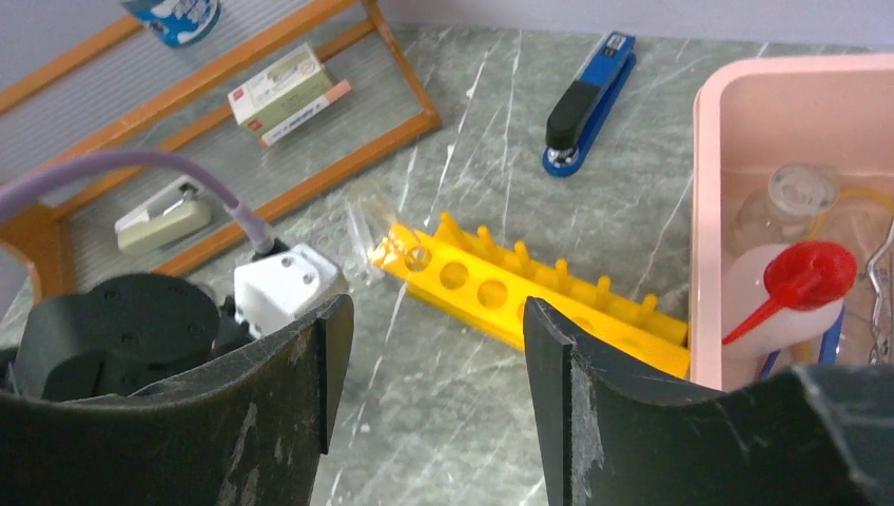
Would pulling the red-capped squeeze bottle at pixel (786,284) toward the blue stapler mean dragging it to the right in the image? No.
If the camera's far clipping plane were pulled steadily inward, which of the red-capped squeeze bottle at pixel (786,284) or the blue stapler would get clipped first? The blue stapler.
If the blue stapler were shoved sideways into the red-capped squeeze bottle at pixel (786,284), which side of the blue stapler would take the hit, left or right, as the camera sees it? Right.
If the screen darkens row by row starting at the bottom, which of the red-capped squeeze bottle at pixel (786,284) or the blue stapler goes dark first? The red-capped squeeze bottle.
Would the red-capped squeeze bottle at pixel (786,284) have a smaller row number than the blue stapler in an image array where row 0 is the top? No.
